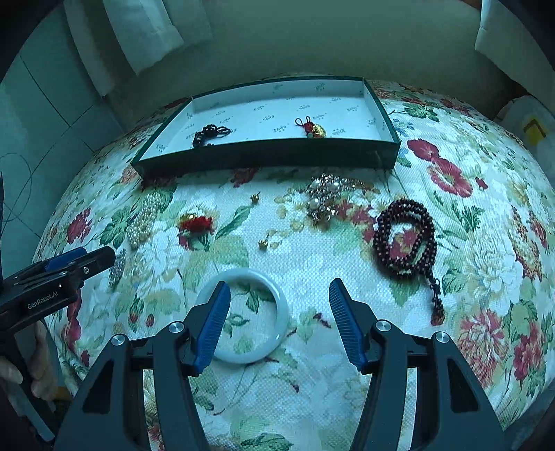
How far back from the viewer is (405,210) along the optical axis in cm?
16.2

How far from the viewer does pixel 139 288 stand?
0.548 feet

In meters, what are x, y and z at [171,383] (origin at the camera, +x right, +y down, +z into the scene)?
(-0.033, 0.046, 0.046)

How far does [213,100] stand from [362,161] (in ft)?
1.054

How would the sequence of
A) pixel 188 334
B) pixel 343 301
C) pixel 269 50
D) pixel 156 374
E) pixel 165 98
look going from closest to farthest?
1. pixel 156 374
2. pixel 188 334
3. pixel 343 301
4. pixel 269 50
5. pixel 165 98

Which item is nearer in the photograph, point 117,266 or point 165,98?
point 117,266

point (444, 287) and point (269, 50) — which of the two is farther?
point (269, 50)

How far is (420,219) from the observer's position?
6.04 inches

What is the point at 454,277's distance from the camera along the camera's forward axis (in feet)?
0.411

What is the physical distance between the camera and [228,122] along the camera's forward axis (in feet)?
0.979

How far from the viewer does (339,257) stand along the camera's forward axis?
0.507ft

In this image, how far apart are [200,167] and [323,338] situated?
0.220 meters

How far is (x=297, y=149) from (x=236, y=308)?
15.3cm

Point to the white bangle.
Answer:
(245, 316)

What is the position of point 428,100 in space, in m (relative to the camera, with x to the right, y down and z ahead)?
(0.334, -0.298, 0.322)

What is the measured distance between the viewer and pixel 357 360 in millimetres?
66

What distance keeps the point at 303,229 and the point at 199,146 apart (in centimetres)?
19.7

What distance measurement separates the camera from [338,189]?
0.165 m
